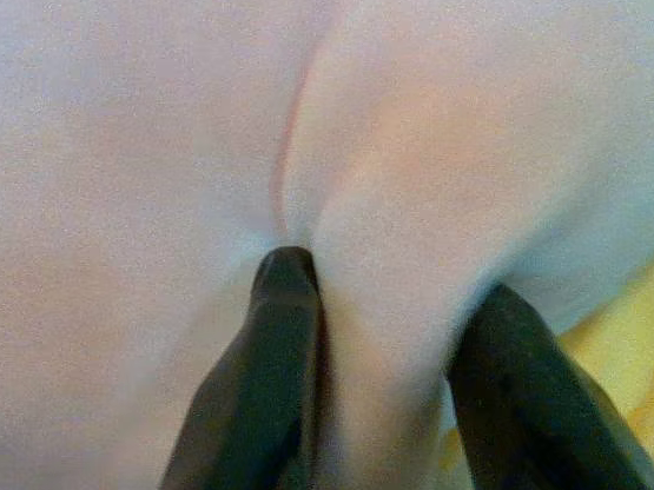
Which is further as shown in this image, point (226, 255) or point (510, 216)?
point (226, 255)

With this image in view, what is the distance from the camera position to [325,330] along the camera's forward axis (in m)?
0.076

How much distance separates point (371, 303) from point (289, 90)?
0.129ft

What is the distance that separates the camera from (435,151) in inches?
2.88

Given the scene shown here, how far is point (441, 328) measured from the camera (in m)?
0.070

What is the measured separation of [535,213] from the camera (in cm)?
7.2

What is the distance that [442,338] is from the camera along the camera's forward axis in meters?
0.070

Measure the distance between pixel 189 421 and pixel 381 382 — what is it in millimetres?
28

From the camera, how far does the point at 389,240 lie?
7.3 cm

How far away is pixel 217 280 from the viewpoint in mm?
95

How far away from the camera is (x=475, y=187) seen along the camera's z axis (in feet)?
0.230

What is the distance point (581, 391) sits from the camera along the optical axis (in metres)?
0.060

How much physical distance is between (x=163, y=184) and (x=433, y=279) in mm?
56

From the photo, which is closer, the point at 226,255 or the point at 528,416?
the point at 528,416

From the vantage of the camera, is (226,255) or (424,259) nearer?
(424,259)

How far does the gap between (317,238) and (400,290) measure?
0.019 metres

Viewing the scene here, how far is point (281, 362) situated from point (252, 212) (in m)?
0.037

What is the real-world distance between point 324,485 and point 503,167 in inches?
2.22

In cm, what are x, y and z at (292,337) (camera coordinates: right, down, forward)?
(-0.5, 1.3, 6.5)

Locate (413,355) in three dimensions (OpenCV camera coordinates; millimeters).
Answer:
(13, 16, 71)

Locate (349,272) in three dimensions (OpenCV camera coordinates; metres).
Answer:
(0.004, 0.004, 0.076)
